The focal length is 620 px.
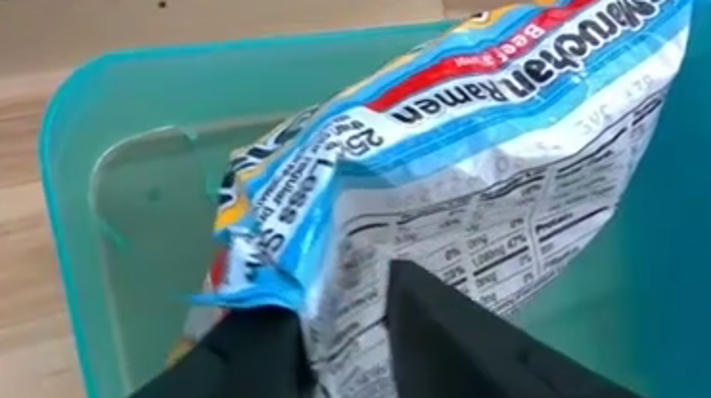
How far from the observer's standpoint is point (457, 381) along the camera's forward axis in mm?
76

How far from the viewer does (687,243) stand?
0.705 ft

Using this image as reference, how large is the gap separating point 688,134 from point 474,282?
0.366ft

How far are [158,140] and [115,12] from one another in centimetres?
3.9

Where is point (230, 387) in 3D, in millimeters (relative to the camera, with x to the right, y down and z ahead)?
(-13, 19, 63)

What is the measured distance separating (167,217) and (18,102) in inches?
2.05

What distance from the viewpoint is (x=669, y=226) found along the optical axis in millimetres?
220

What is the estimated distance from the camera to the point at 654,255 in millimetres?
227

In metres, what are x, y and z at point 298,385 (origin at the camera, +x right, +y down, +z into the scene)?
(-0.009, 0.027, 0.090)

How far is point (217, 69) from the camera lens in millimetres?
178

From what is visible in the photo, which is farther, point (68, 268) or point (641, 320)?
point (641, 320)

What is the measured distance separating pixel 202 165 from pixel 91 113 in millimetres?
35

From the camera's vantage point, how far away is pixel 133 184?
0.173 meters

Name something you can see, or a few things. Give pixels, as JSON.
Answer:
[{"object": "noodle packet", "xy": [480, 190]}]

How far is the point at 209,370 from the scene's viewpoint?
0.066 metres

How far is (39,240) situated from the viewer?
0.535ft

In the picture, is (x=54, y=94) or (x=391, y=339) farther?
(x=54, y=94)
